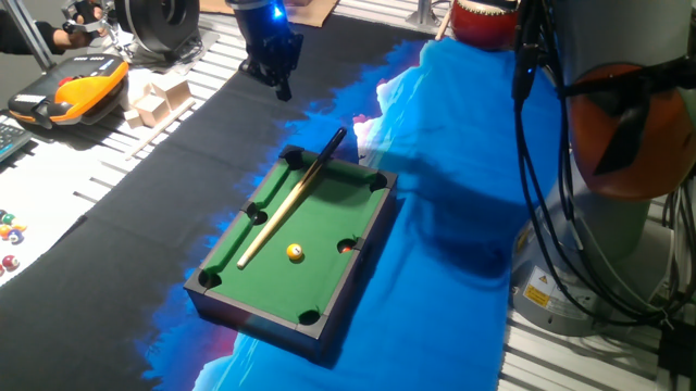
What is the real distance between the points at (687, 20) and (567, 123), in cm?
13.4
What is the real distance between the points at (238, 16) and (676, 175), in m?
0.577
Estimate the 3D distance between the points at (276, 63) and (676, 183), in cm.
55.0
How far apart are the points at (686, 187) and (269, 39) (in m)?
0.565
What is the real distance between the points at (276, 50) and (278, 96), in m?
0.084
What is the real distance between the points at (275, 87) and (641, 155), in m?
0.539
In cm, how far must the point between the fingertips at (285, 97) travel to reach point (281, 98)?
1.9
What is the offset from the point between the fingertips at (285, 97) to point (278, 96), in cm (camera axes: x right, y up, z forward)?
-0.8, -0.2, -1.9
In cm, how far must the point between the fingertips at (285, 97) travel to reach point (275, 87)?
3.1
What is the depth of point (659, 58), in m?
0.444
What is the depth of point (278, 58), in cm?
77.8
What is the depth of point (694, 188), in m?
0.486
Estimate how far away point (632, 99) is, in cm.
46.1
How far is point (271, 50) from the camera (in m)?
0.749
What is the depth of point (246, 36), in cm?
73.2
